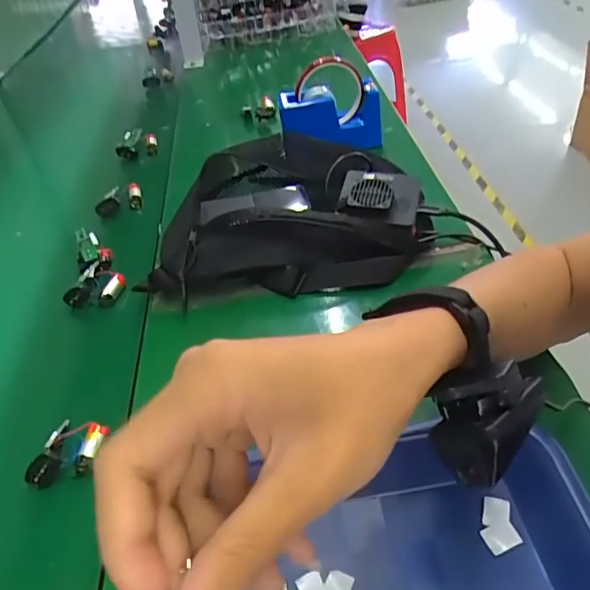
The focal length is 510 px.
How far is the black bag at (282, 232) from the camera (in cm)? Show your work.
Edges: (158, 255), (432, 224)
Actual size ≈ 29.4 cm
Apparent size = √((432 - 158)² + (255 - 224)²) = 276 px
Distance from the camera = focal length × actual size / apparent size = 510 × 29.4 / 276 = 54.3 cm
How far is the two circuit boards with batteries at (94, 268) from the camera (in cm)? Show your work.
Edges: (82, 228), (82, 307)
Actual size ≈ 8.5 cm
Apparent size = 307 - 228 = 79 px
Distance from the camera = focal length × actual size / apparent size = 510 × 8.5 / 79 = 54.9 cm
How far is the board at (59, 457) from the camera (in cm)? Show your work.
Edges: (91, 421), (43, 489)
Actual size ≈ 6.3 cm
Apparent size = √((91 - 43)² + (489 - 421)²) = 83 px
Distance from the camera = focal length × actual size / apparent size = 510 × 6.3 / 83 = 38.7 cm
